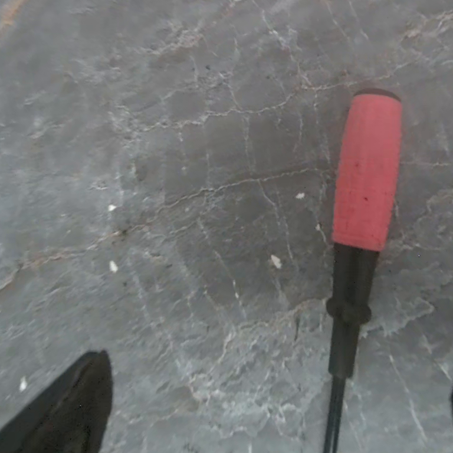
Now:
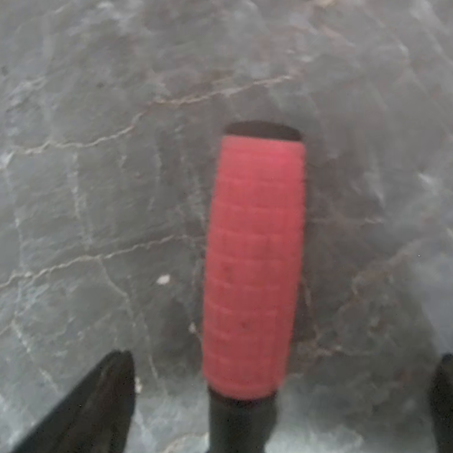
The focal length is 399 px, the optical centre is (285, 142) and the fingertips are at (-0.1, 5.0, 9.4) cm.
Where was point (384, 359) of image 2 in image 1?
[448, 254]
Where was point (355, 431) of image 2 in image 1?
[428, 302]
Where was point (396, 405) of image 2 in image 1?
out of view
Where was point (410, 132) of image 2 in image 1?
out of view
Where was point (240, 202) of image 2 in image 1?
[366, 128]
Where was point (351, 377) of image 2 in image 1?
[425, 264]
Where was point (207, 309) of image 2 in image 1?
[339, 196]
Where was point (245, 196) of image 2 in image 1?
[369, 125]
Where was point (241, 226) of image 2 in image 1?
[366, 142]
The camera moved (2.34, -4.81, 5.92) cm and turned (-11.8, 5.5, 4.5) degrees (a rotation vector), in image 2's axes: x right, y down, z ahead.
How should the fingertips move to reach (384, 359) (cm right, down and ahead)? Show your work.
Same point in image 1: (448, 254)
Lens distortion: small
Corrected for the turn = (448, 254) rotated by (11.8, -5.5, -4.5) degrees = (405, 156)
Parallax in y = 156 − 359 = -203 px
Pixels from centre = 156 − 142 = 14 px
Depth = (focal length × move down − pixels from centre × move ahead) / parallax = (399 × (-4.81) − 14 × 5.92) / (-203) = (-1919.19 − 82.88) / (-203) = -2002.07 / (-203) = 9.9 cm
Right of the camera ≈ 2.4 cm
Down from the camera ≈ 5.0 cm
From the fingertips = (right, down, depth) − fingertips = (2.4, 5.0, 9.9) − (-0.1, 5.0, 9.4) = (2.5, 0.0, 0.5) cm
Between the fingers? maybe
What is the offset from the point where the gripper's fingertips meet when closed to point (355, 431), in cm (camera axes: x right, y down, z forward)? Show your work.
Same point in image 1: (428, 302)
Lens distortion: small
Corrected for the turn = (428, 302) rotated by (11.8, -5.5, -4.5) degrees = (388, 201)
Parallax in y = 201 − 431 = -230 px
Pixels from centre = 201 − 142 = 59 px
Depth = (focal length × move down − pixels from centre × move ahead) / parallax = (399 × (-4.81) − 59 × 5.92) / (-230) = (-1919.19 − 349.28) / (-230) = -2268.47 / (-230) = 9.9 cm
Right of the camera ≈ 1.8 cm
Down from the camera ≈ 6.7 cm
From the fingertips = (right, down, depth) − fingertips = (1.8, 6.7, 9.9) − (-0.1, 5.0, 9.4) = (1.9, 1.7, 0.5) cm
Between the fingers? maybe
